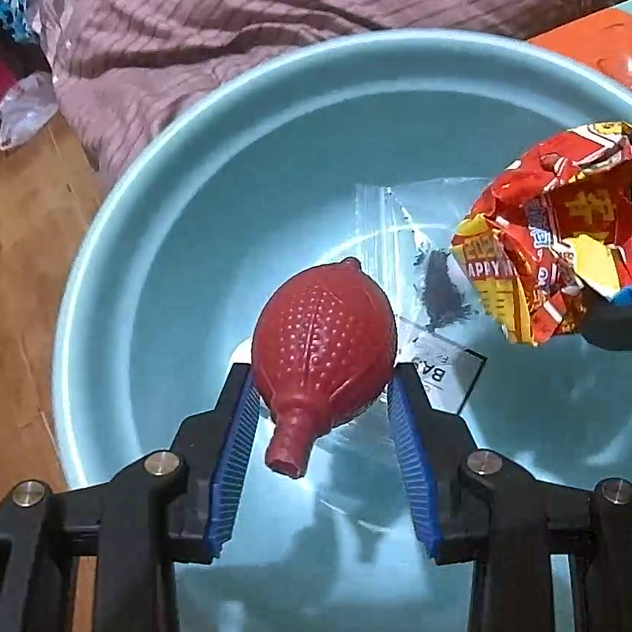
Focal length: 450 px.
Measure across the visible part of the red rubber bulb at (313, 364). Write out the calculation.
Real size ~ 3.5 cm
Edge pixels: (260, 313), (362, 412)
Apparent size = sqrt((362 - 260)**2 + (412 - 313)**2) = 142 px
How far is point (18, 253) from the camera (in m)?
1.053
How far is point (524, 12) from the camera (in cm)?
49.7
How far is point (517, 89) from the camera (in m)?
0.188
